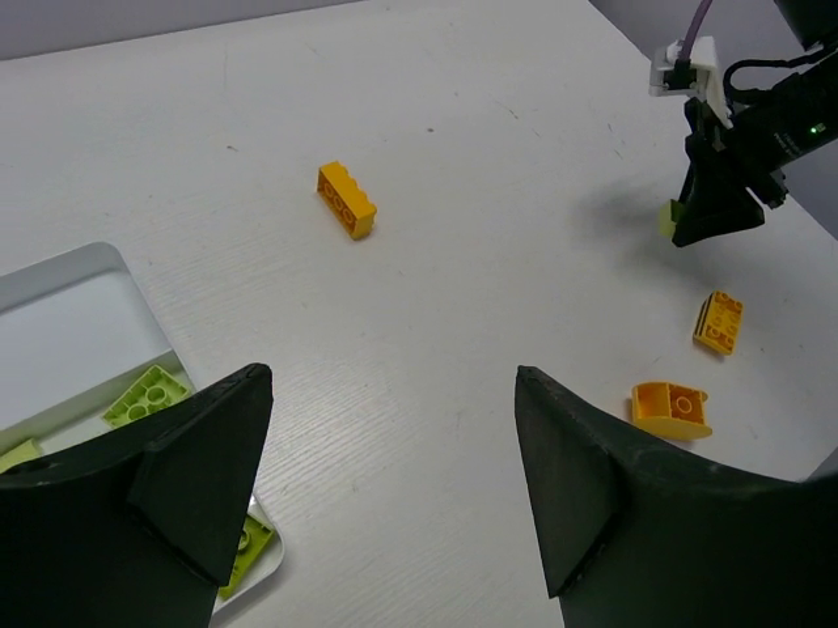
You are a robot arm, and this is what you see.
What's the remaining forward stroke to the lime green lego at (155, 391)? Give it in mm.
Around 96 millimeters to go.
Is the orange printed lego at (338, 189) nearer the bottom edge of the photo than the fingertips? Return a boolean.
False.
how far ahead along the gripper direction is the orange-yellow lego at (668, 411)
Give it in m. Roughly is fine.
Something like 0.12 meters.
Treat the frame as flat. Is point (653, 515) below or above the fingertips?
In the frame, point (653, 515) is below the fingertips.
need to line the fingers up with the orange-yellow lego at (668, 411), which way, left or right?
The orange-yellow lego at (668, 411)? right.
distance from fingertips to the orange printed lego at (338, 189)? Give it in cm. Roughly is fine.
The orange printed lego at (338, 189) is 33 centimeters away.
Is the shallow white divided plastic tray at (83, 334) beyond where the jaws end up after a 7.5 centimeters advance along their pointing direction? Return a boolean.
true
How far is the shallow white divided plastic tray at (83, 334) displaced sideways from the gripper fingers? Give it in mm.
It comes to 234 millimeters left.
